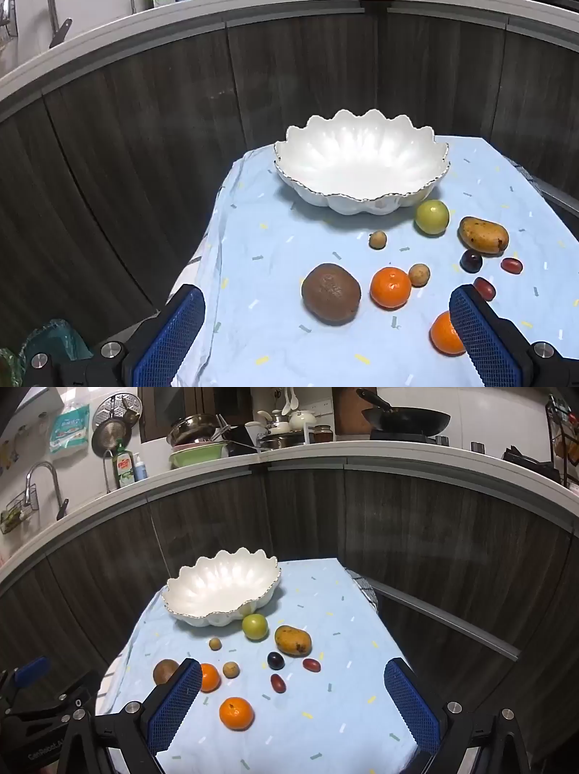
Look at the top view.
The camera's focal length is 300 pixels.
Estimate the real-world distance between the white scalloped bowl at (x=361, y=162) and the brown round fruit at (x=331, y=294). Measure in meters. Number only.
0.319
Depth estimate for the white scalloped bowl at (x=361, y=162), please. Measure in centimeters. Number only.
54.9
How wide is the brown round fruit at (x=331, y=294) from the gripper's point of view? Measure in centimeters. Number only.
6.3
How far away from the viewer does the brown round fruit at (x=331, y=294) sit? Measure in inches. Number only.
11.1
